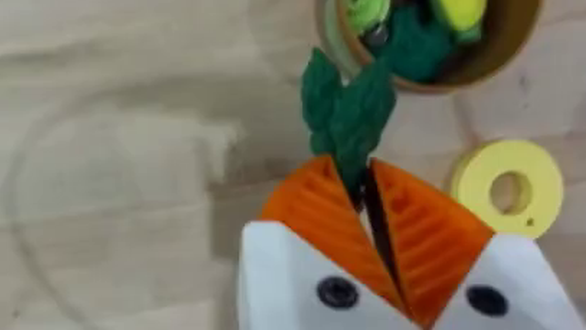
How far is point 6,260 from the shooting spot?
409 millimetres

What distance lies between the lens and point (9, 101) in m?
0.418

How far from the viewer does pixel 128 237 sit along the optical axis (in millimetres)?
427

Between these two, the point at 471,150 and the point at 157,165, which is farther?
the point at 471,150

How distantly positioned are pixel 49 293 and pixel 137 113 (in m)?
0.168

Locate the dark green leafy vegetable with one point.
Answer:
(346,110)

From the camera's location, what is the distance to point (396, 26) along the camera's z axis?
1.332 feet

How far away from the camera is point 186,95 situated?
442 mm

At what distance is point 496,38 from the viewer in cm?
41.7

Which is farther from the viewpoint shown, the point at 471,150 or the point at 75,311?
the point at 471,150

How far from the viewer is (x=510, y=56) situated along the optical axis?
15.69 inches

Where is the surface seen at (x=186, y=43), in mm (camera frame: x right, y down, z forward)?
(-91, -103, 443)

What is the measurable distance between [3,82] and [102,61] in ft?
0.282

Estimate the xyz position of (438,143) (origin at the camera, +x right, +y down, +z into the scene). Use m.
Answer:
(0.124, -0.018, 0.476)

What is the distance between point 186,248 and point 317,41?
8.28 inches

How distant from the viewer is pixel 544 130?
0.491 m

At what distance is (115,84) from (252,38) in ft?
0.405

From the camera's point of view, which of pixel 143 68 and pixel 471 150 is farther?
pixel 471 150
